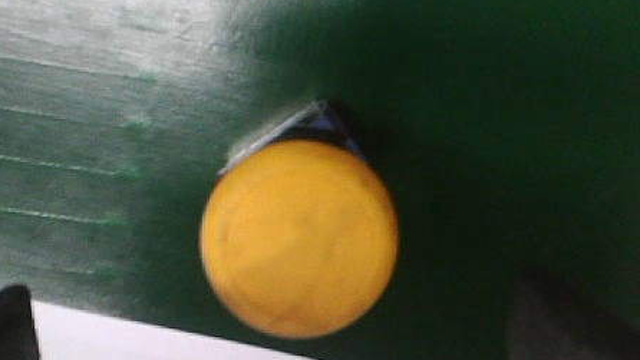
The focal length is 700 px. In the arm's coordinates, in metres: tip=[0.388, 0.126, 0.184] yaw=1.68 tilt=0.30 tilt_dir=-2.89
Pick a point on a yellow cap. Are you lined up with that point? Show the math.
Yellow cap: pixel (300, 237)
Where the gripper would land: (289, 305)
Gap right in the image ~ 0.002 m
Gap up in the image ~ 0.013 m
Image right, in the arm's axes = (cos(yaw), sin(yaw)) = (cos(1.68), sin(1.68)) = (-0.109, 0.994)
Image up, in the arm's axes = (-sin(yaw), cos(yaw)) = (-0.994, -0.109)
Move = gap right * image right + gap up * image up = 0.002 * (-0.109, 0.994) + 0.013 * (-0.994, -0.109) = (-0.013, 0.001) m
New position = tip + move = (0.388, 0.126) + (-0.013, 0.001) = (0.375, 0.127) m
Distance to move = sqrt((-0.013)**2 + 0.001**2) = 0.013 m
Lined up (within 0.02 m)? 0.013 < 0.02, so yes
